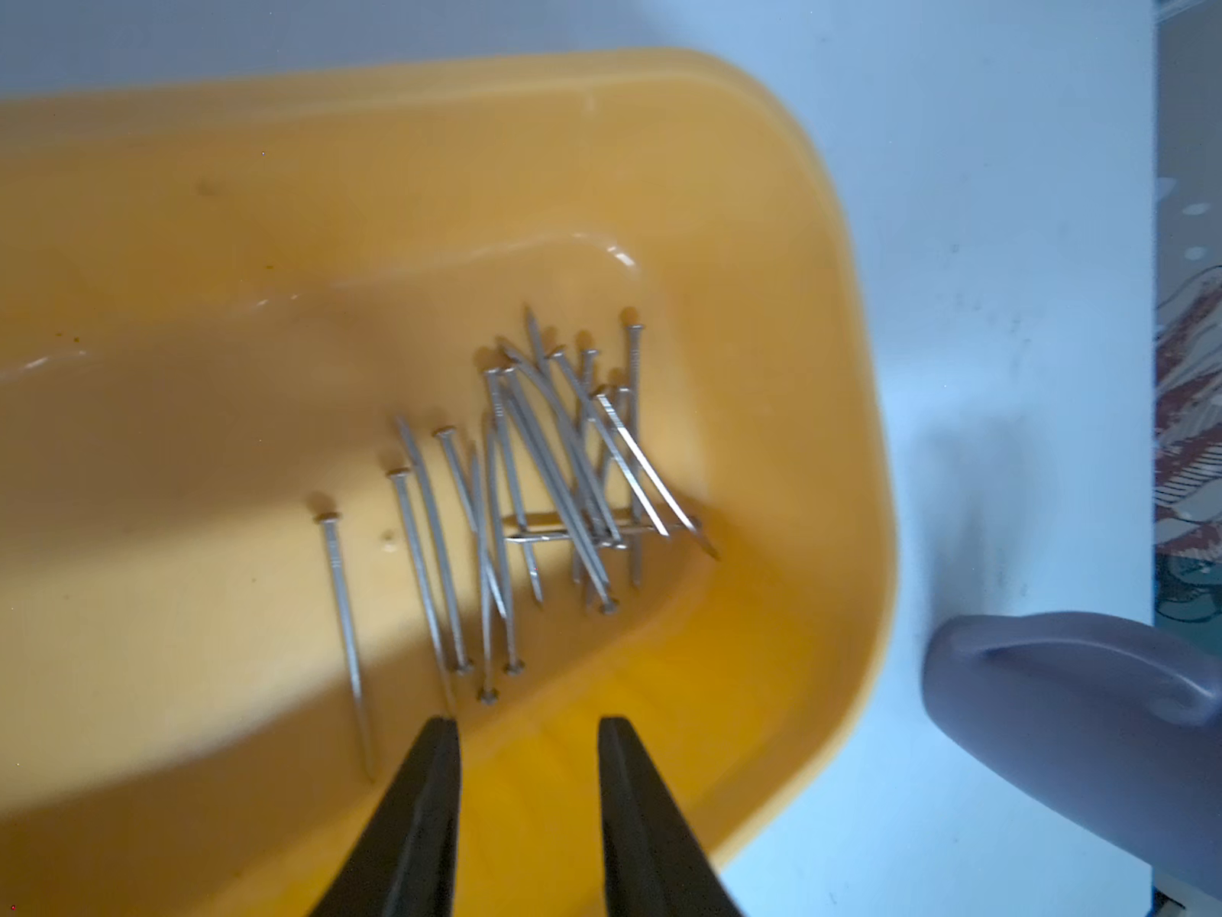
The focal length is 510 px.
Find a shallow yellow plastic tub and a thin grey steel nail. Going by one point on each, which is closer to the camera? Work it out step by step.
Shallow yellow plastic tub: pixel (143, 297), depth ≈ 11.0 cm
Thin grey steel nail: pixel (399, 475), depth ≈ 14.5 cm
Compare the depths: 11.0 < 14.5
Closer: shallow yellow plastic tub
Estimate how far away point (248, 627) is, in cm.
13.2
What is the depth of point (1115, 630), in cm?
19.0
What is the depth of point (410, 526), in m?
0.148
